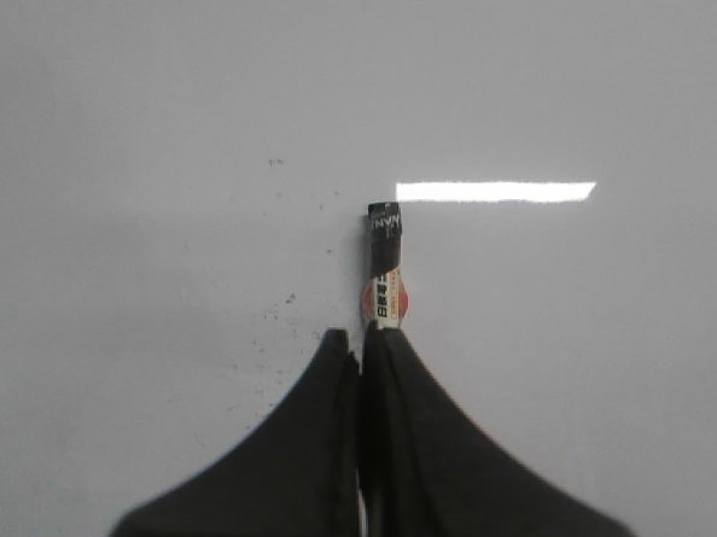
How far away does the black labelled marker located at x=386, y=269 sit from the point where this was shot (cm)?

Around 36.2 centimeters.

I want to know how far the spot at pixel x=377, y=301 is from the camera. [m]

Around 0.368 meters.

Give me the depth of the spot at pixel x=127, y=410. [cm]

Around 40.5 centimeters.

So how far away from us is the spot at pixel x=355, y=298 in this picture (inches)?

Around 15.6 inches.

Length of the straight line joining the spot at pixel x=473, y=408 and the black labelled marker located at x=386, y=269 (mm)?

Around 119 millimeters.

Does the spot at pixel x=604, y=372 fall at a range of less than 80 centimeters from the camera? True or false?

True.

